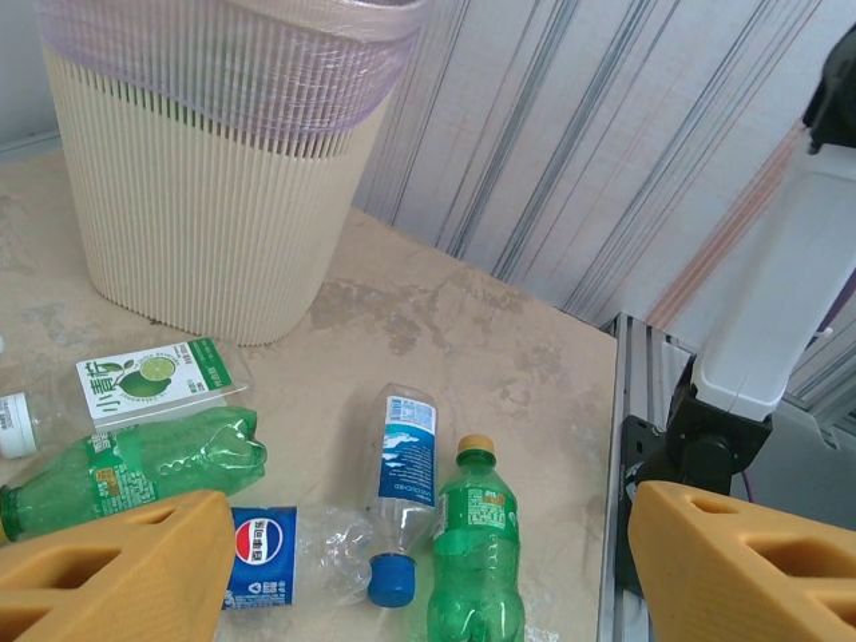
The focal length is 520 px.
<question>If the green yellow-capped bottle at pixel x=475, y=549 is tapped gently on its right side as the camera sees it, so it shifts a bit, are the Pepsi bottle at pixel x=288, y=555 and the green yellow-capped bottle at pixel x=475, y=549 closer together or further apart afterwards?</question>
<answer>Closer together</answer>
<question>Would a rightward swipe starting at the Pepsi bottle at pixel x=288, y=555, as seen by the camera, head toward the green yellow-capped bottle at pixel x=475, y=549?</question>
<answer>Yes</answer>
